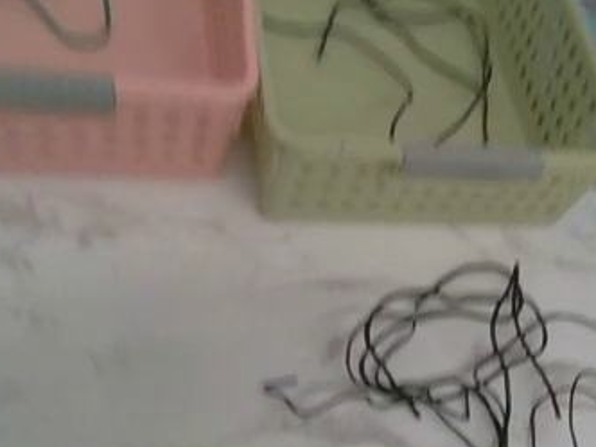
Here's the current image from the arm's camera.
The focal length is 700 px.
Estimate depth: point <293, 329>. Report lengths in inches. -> 15
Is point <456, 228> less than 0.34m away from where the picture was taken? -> Nope
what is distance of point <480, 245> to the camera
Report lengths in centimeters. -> 43
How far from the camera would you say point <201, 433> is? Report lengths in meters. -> 0.33
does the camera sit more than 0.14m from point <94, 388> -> Yep
